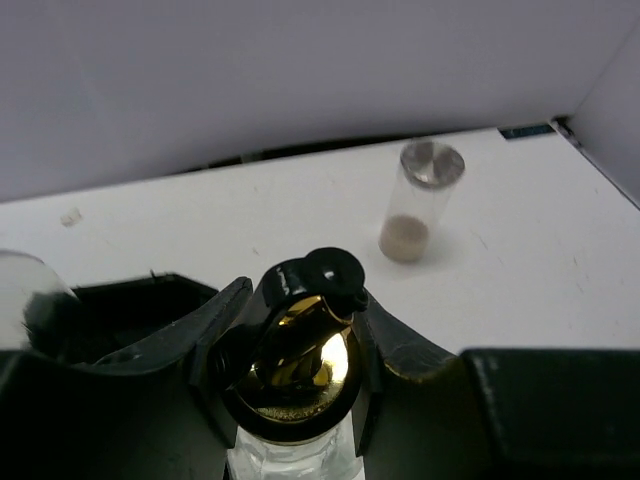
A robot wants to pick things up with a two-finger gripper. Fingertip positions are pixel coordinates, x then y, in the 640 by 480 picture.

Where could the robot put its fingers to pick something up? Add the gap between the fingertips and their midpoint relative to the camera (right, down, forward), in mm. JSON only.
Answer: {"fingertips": [[387, 167], [465, 193]], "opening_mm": 90, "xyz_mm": [127, -71, 439]}

